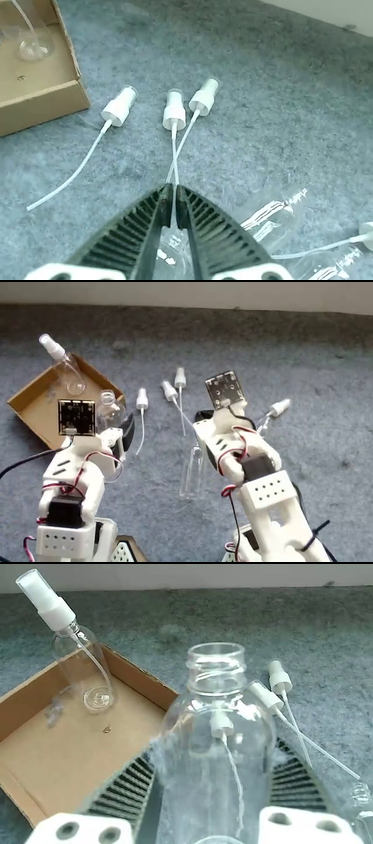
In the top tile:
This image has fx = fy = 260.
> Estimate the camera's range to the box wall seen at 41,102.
23.8 centimeters
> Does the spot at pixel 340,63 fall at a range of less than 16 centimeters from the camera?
No
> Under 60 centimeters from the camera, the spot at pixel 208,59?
Yes
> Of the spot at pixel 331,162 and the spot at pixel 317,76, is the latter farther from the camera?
Yes
